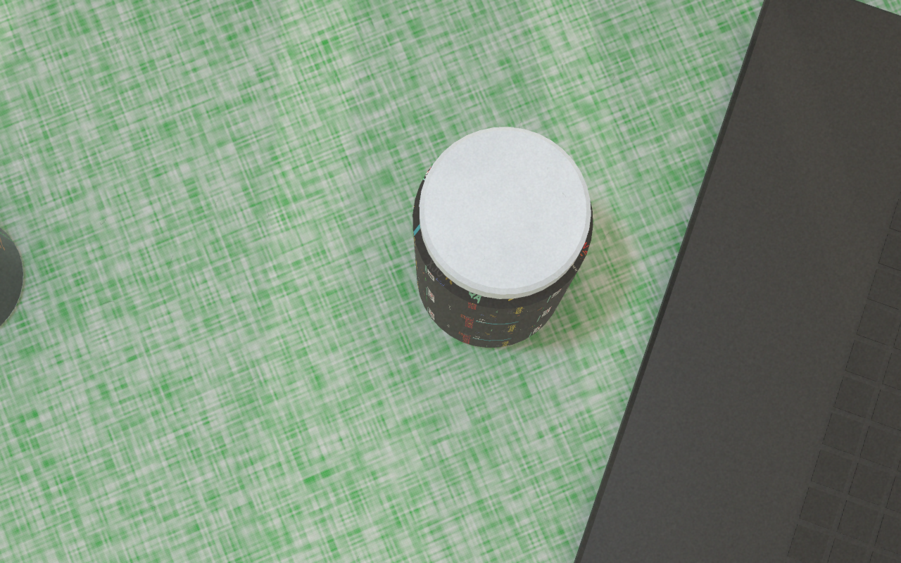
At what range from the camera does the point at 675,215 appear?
688 millimetres

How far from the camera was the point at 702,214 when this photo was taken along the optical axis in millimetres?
676

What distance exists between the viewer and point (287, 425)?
0.668 m

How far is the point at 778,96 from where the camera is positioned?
68.7 centimetres

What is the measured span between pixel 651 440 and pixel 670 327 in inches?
2.22

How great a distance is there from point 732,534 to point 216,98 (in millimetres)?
338

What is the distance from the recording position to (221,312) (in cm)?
67.7

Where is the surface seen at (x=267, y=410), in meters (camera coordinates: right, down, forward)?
(-0.090, 0.064, 0.669)

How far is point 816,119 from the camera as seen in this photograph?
2.249 ft

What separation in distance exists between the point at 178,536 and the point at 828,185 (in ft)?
1.202

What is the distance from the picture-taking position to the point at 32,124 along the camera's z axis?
69.3cm

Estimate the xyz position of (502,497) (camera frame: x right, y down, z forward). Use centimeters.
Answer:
(2.6, 10.6, 66.3)

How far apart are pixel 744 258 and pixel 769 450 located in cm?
9.5

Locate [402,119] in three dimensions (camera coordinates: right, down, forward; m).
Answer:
(-0.025, -0.084, 0.696)

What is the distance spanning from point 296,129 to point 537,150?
19.7cm

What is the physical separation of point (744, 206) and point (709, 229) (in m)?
0.021

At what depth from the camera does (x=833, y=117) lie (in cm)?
68.6

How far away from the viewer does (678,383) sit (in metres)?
0.662
